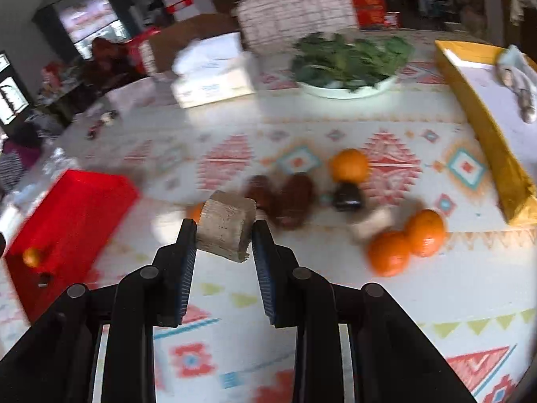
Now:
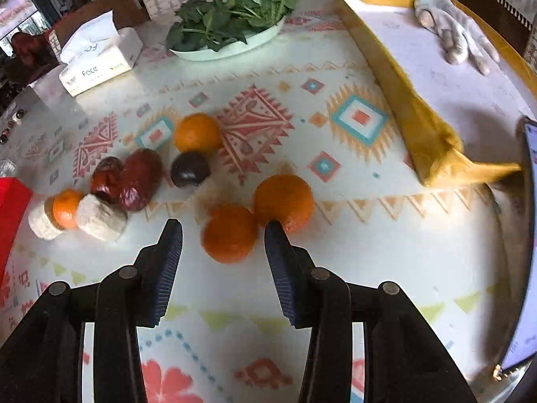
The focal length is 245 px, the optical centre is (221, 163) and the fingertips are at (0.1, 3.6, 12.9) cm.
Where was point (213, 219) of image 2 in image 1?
[377, 241]
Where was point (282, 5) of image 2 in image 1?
[399, 56]
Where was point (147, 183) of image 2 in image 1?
[310, 206]
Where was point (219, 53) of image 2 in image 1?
[350, 94]
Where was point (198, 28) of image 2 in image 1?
[327, 66]
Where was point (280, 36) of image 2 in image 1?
[396, 85]
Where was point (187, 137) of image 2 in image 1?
[353, 170]
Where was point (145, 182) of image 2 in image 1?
[309, 204]
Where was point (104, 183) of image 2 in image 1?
[262, 200]
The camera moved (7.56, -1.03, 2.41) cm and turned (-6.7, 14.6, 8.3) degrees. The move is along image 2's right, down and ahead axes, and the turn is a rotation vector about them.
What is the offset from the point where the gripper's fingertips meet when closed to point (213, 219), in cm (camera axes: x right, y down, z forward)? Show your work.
Match in image 1: (377, 241)
Lens distortion: too large to triangulate
Depth by eye ~ 12.8 cm
Right of the camera = (x - centre x) * depth / focal length = (213 - 221) * 12.8 / 245 = -0.4 cm
Down from the camera = (y - centre y) * depth / focal length = (219 - 163) * 12.8 / 245 = 2.9 cm
From the fingertips = (right, down, depth) - fingertips = (-0.4, 2.9, 12.8) - (0.1, 3.6, 12.9) = (-0.5, -0.7, -0.1) cm
Would closing now pinch that exact spot? yes
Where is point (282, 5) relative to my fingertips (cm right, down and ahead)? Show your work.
Match in image 1: (399, 56)
Lens distortion: too large to triangulate
Depth by eye ~ 23.8 cm
Right of the camera ~ 7.1 cm
Down from the camera ~ -18.6 cm
From the fingertips = (right, down, depth) - fingertips = (7.1, -18.6, 23.8) - (0.1, 3.6, 12.9) = (7.0, -22.2, 10.9) cm
Would closing now pinch that exact spot? no
